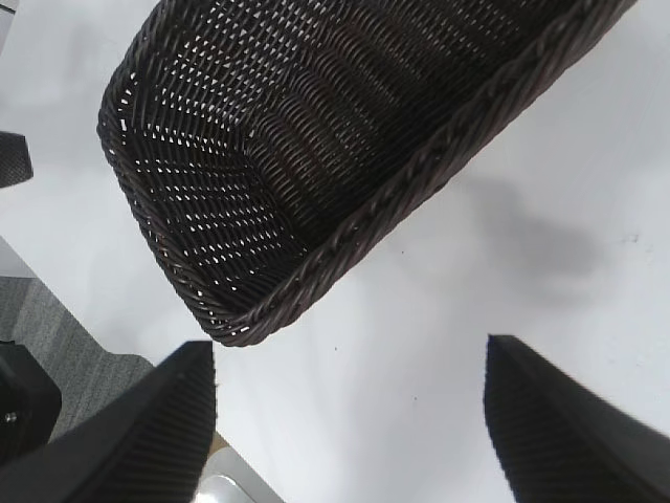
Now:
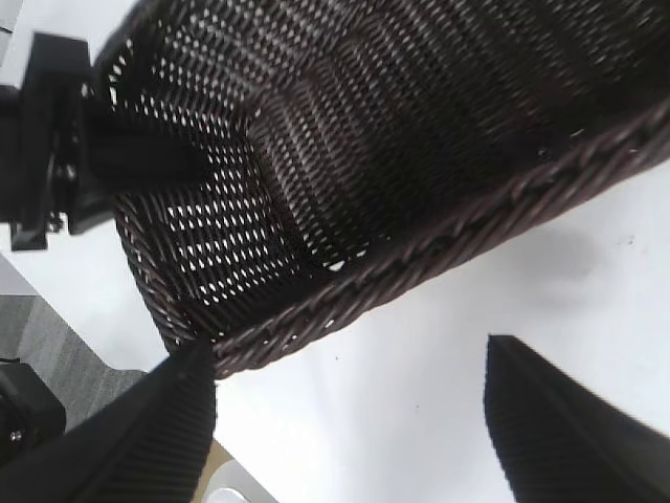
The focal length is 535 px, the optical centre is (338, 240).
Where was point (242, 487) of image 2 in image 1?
[235, 474]
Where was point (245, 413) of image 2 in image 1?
[242, 400]
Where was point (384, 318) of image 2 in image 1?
[384, 309]
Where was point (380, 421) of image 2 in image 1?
[377, 412]
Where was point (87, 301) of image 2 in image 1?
[85, 284]
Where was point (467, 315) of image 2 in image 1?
[468, 309]
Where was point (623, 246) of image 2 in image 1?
[627, 243]
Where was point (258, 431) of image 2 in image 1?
[254, 418]
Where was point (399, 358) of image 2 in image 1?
[398, 350]
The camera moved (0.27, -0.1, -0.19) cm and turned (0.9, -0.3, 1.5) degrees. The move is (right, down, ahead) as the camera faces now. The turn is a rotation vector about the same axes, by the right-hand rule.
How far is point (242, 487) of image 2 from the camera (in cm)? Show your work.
Same point in image 1: (235, 474)
Lens distortion: small
Corrected for the turn = (235, 474) rotated by (-0.9, 0.3, -1.5) degrees = (243, 486)
Disparity in x = 243 − 242 = 1 px, too small to triangulate
Depth ≈ 37.2 cm
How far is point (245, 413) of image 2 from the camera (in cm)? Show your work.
Same point in image 1: (242, 400)
Lens distortion: small
Corrected for the turn = (242, 400) rotated by (-0.9, 0.3, -1.5) degrees = (249, 411)
Disparity in x = 249 − 245 = 4 px, too small to triangulate
Depth ≈ 37.3 cm
